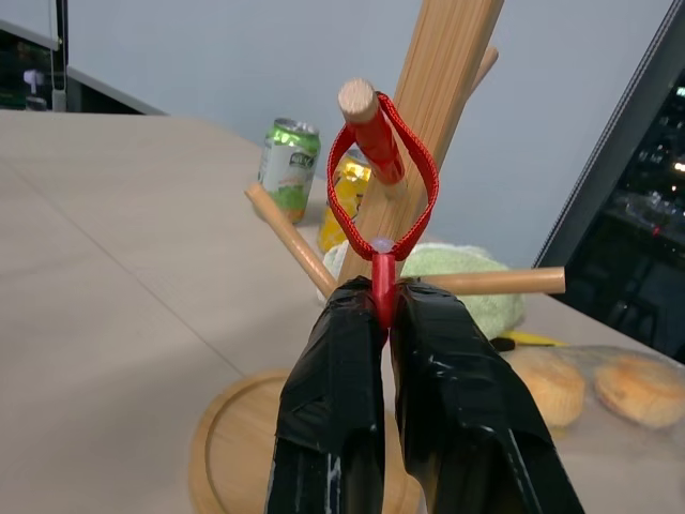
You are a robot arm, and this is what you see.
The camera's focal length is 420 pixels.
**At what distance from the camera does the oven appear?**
I can't tell, because I don't see any oven.

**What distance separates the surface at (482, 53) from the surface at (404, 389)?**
4.7 in

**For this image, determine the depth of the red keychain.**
5.3 in

